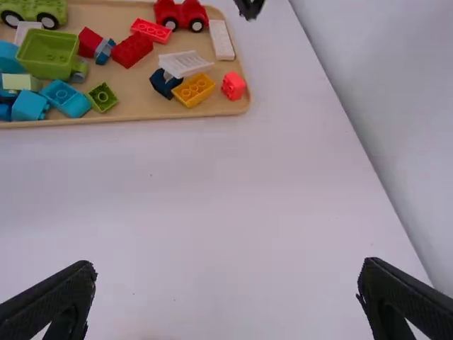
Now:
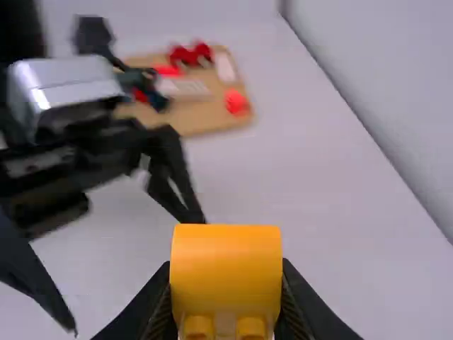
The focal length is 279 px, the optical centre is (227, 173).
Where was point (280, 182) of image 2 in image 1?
[276, 183]
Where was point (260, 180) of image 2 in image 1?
[256, 179]
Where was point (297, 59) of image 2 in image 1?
[295, 42]
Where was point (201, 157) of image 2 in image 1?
[193, 145]
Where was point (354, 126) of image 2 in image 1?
[347, 130]
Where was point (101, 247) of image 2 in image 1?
[77, 245]
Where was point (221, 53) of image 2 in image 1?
[218, 18]
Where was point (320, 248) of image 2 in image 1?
[312, 257]
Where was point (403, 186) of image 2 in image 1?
[386, 199]
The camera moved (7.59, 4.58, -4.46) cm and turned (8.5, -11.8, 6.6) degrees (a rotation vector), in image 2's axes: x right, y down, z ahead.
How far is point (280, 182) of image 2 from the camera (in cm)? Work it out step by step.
Same point in image 1: (276, 183)
Lens distortion: small
Without the rotation = (276, 183) rotated by (-8.5, 11.8, -6.6) degrees = (343, 217)
Disparity in x = 343 - 280 = 63 px
Pixels from centre = 343 - 227 = 116 px
Depth = (focal length * move right - pixels from centre * move ahead) / disparity = (279 * 7.59 - 116 * (-4.46)) / 63 = (2117.61 - (-517.36)) / 63 = 2634.97 / 63 = 41.8 cm
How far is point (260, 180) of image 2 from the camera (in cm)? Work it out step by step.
Same point in image 1: (256, 179)
Lens distortion: small
Without the rotation = (256, 179) rotated by (-8.5, 11.8, -6.6) degrees = (320, 215)
Disparity in x = 320 - 260 = 60 px
Pixels from centre = 320 - 227 = 93 px
Depth = (focal length * move right - pixels from centre * move ahead) / disparity = (279 * 7.59 - 93 * (-4.46)) / 60 = (2117.61 - (-414.78)) / 60 = 2532.39 / 60 = 42.2 cm
